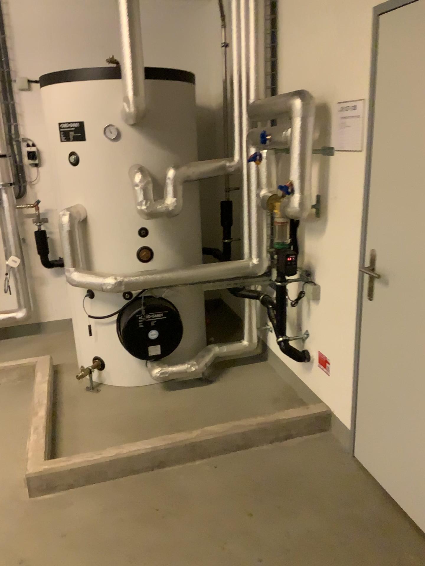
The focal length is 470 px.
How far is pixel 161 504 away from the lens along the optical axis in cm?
211

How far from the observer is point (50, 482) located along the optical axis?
220cm

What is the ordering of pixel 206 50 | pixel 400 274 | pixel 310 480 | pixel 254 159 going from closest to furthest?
pixel 400 274
pixel 310 480
pixel 254 159
pixel 206 50

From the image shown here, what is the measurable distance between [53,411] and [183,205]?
56.9 inches

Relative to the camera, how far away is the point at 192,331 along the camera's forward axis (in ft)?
10.7

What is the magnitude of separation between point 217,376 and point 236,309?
3.21 feet

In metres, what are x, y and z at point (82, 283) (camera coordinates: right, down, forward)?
(-0.78, 0.04, 2.84)

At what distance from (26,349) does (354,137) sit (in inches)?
114

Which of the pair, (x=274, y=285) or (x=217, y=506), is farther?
(x=274, y=285)

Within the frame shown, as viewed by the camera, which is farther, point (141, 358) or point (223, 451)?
point (141, 358)

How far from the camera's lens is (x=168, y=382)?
3.13 m

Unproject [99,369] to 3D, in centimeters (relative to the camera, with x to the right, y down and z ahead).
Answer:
(-76, 63, 319)

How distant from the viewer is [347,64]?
2100 millimetres

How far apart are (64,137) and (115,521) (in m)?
2.10

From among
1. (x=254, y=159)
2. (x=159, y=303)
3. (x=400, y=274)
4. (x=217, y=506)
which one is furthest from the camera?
(x=159, y=303)

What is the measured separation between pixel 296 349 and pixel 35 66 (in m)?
2.79

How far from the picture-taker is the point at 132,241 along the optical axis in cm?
287

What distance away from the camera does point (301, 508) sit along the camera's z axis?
2.06m

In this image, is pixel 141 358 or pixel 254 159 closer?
pixel 254 159

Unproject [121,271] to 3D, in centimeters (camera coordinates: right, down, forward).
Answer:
(-54, -3, 284)

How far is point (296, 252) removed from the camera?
255 cm

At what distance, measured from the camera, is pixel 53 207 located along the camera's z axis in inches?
122

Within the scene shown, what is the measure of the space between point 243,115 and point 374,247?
125 cm
